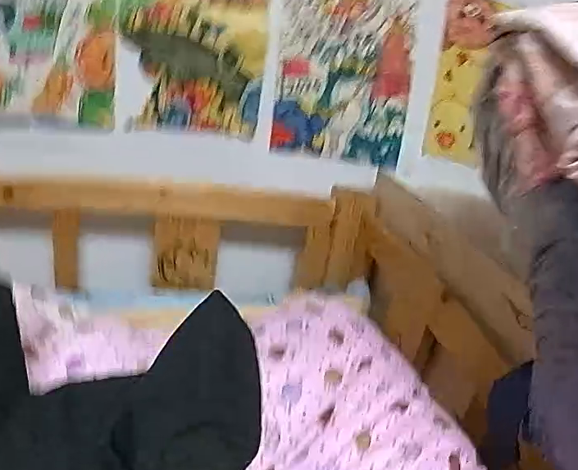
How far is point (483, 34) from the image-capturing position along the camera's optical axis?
2.845 feet

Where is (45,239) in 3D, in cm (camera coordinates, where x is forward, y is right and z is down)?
(83.7, -43.0, -0.4)

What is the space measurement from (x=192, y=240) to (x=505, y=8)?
0.761 metres

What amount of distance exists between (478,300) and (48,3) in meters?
0.779

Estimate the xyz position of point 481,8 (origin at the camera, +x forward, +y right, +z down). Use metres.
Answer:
(0.849, 0.382, -0.443)

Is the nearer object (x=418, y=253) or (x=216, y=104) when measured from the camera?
(x=418, y=253)

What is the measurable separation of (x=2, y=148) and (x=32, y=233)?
17.1cm

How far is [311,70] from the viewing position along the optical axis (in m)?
0.855

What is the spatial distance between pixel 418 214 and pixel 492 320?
0.239m

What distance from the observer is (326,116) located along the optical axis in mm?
888

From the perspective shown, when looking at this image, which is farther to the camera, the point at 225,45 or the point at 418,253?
the point at 225,45

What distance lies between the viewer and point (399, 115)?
0.906 meters

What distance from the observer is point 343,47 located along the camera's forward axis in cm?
84.8

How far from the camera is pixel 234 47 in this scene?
822 mm

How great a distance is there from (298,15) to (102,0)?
1.060 feet

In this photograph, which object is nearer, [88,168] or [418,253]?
[418,253]

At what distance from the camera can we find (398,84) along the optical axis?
0.885 m

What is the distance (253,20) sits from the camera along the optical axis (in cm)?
80.9

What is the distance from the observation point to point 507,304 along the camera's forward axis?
0.474 metres

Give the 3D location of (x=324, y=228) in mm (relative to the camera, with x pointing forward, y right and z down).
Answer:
(904, 63, -13)

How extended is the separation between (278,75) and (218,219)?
0.904ft
